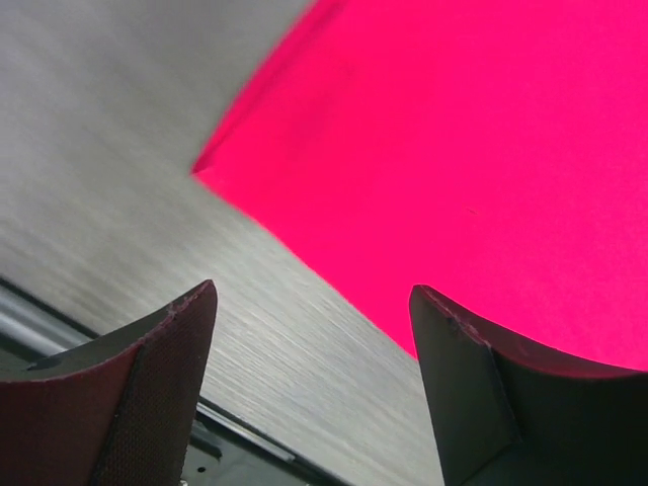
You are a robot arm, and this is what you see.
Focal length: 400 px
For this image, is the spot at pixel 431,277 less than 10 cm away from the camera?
No.
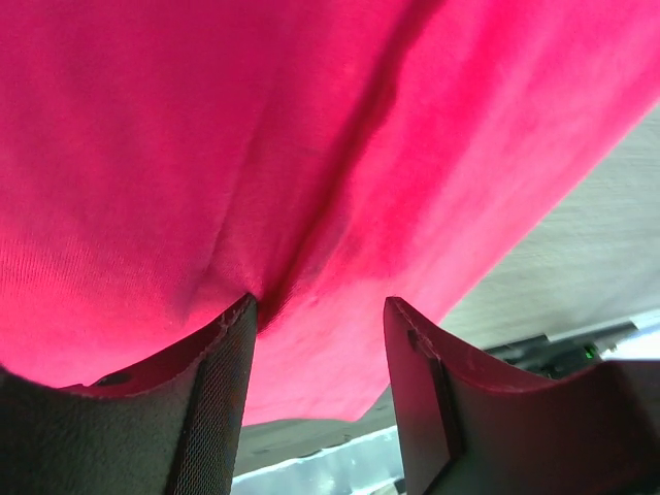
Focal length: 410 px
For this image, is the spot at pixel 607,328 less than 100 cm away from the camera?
Yes.
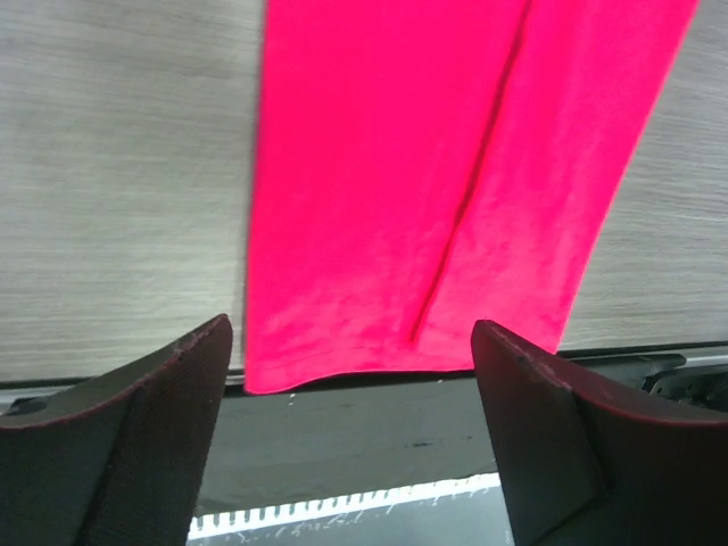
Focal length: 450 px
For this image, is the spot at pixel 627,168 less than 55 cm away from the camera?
Yes.
